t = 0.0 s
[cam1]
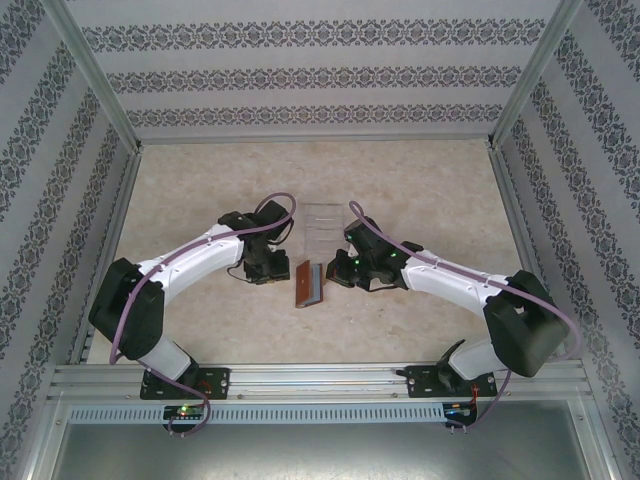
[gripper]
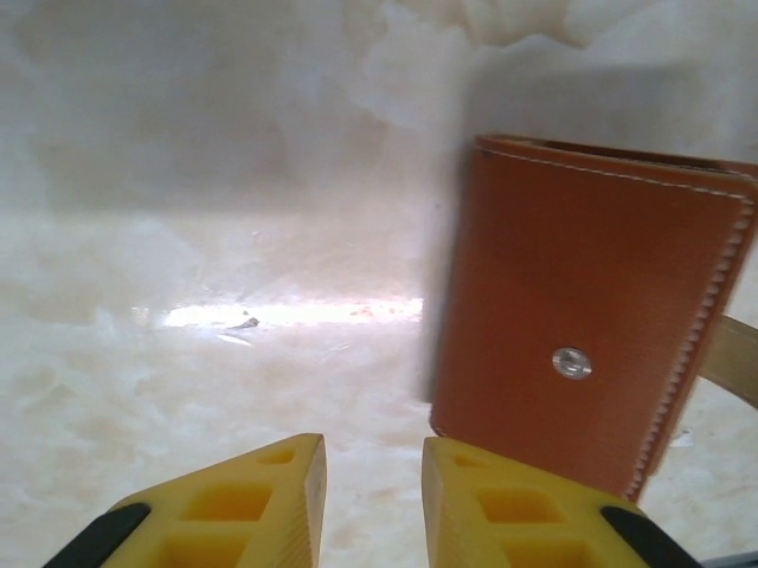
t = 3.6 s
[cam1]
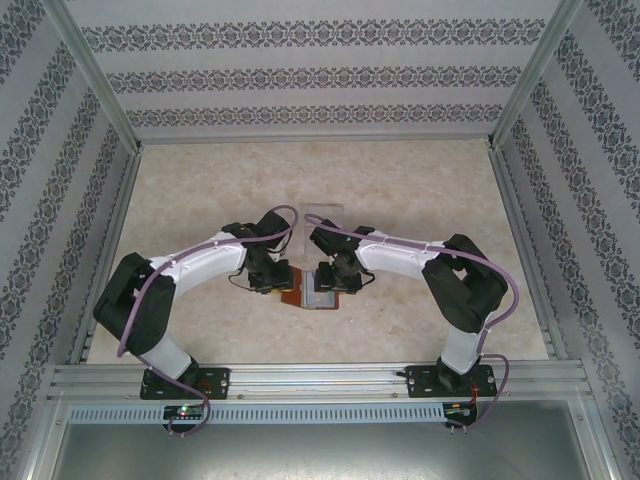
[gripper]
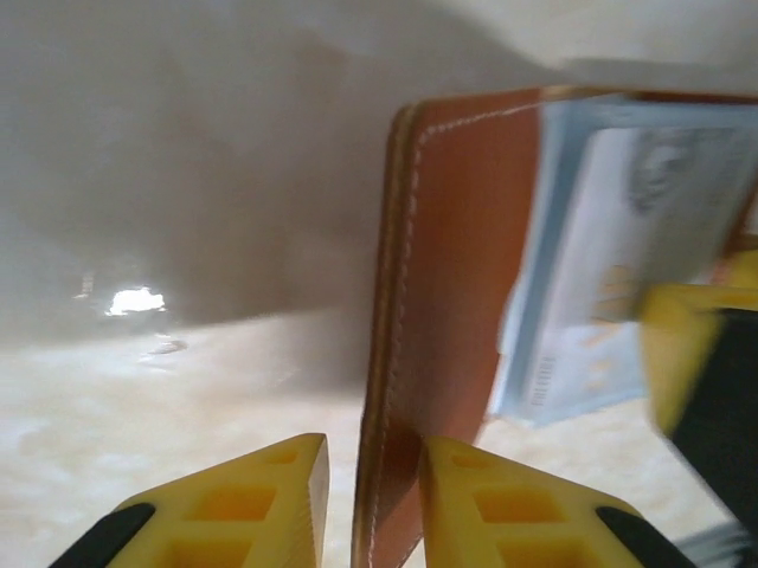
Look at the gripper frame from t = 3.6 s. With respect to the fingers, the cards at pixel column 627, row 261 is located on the right.
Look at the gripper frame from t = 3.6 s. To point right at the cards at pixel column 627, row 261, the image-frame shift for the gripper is up.
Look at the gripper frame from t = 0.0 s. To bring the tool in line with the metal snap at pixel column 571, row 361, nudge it right.
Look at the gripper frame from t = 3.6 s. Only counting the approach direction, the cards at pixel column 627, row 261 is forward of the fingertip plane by two inches.
